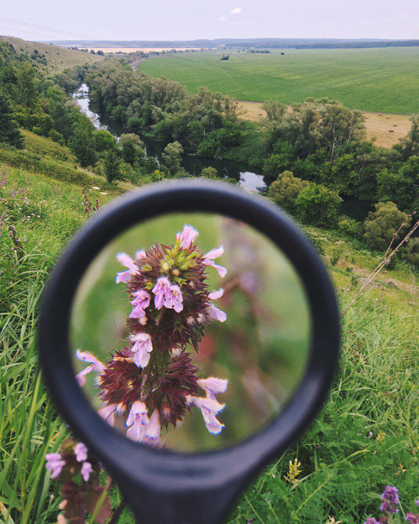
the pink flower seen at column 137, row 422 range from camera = 0.102 meters
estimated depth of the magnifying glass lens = 0.103 meters
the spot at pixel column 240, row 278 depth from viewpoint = 0.104 meters
